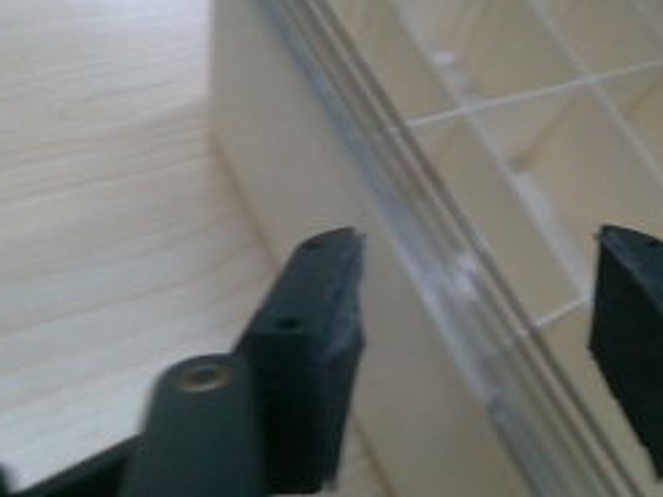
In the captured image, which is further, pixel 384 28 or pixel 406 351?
pixel 384 28

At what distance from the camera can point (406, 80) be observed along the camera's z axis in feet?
0.611

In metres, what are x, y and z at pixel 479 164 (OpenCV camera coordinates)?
(0.044, -0.025, 0.169)

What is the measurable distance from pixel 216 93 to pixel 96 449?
0.101m

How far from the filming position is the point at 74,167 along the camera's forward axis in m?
0.185

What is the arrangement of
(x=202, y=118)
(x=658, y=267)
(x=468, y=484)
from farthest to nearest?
(x=202, y=118), (x=468, y=484), (x=658, y=267)

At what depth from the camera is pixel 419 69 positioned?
17.8cm

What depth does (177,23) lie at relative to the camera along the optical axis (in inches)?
8.62

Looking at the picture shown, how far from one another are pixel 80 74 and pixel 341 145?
122 millimetres

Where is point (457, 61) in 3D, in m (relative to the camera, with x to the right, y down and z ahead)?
(0.053, -0.079, 0.241)

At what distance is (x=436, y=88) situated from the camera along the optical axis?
0.575ft

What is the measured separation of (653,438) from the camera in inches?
3.02

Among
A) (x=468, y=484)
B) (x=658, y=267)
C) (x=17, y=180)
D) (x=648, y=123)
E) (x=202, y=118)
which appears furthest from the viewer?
(x=648, y=123)

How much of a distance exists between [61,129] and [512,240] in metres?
0.139

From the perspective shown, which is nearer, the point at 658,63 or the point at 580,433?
the point at 580,433

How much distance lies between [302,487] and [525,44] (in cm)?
18.4

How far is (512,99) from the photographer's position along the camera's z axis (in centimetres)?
17.4

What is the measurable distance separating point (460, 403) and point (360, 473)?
0.069 meters

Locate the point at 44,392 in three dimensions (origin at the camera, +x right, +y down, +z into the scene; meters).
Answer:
(-0.069, 0.035, 0.157)

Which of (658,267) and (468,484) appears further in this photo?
(468,484)

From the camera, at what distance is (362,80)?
120 mm

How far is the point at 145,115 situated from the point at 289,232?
7.0 centimetres

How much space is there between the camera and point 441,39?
0.236 meters
